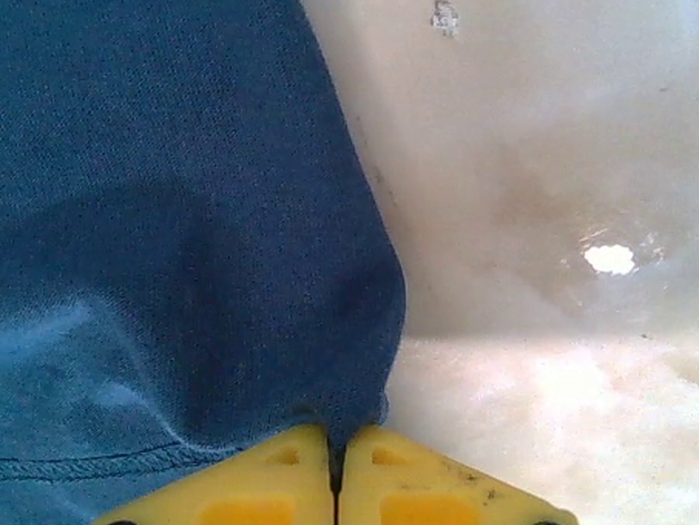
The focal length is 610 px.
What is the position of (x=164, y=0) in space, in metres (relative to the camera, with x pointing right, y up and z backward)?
(-0.029, 0.040, -0.090)

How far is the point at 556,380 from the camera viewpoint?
0.377 ft

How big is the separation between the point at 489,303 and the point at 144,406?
69 mm

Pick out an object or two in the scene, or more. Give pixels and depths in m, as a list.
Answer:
- bare tabletop (582,82): 0.093 m

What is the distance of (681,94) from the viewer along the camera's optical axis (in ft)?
0.301

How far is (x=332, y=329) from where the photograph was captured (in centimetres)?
10.6

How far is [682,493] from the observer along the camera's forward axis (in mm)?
122

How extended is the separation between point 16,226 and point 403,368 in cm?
7.6

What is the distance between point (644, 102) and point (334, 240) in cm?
5.3

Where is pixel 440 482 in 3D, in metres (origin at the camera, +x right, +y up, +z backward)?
(0.011, -0.026, -0.074)

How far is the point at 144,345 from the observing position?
107 millimetres

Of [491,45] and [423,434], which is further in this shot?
[423,434]

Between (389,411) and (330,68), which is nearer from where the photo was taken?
(330,68)

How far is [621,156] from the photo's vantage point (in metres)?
0.097

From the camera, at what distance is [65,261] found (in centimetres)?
10.5

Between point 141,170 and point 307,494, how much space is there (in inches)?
2.37

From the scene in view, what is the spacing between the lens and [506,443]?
122 mm
